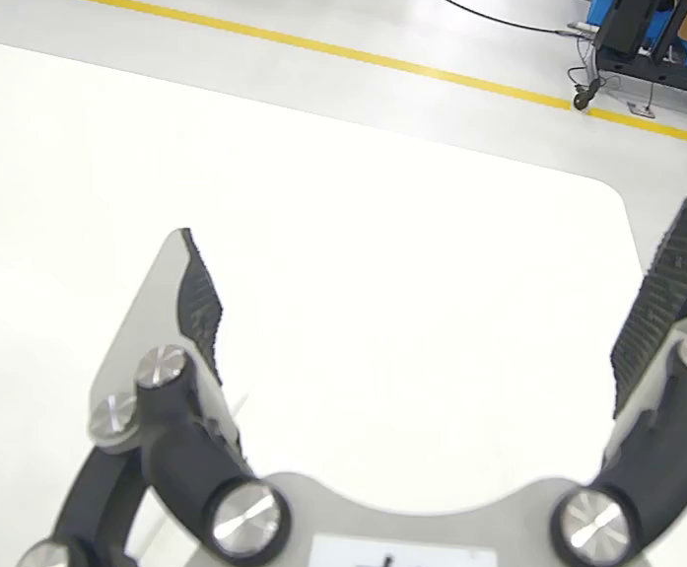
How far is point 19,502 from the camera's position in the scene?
10.61 inches

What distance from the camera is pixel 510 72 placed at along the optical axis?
2021 millimetres

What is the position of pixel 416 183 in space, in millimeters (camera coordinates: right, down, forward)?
(72, -96, 436)

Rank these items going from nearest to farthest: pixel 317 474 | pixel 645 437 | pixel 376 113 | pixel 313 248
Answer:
pixel 645 437 < pixel 317 474 < pixel 313 248 < pixel 376 113

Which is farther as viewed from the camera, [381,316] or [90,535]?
[381,316]

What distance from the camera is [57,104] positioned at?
46.7 cm

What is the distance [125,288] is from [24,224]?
10.6 cm

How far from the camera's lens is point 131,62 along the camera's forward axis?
5.784 feet

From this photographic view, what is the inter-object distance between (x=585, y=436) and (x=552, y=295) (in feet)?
0.360

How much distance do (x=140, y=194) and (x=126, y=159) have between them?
0.166 feet

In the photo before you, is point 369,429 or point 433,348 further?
point 433,348

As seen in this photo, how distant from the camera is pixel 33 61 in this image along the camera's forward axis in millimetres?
507

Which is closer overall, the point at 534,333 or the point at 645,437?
the point at 645,437

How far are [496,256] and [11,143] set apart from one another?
44.0 cm

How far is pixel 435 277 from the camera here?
0.374 meters

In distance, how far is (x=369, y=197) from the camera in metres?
0.420

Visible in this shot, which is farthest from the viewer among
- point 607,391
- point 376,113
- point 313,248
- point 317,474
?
point 376,113

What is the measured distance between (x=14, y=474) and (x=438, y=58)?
218.8 cm

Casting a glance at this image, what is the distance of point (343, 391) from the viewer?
31.5 centimetres

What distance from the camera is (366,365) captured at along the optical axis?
32.7 centimetres

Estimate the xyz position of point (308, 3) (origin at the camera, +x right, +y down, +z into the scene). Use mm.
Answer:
(-185, -1441, 2256)

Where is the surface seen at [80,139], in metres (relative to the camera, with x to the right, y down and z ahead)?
(-0.239, -0.131, 0.437)

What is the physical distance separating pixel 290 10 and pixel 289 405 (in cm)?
237.5
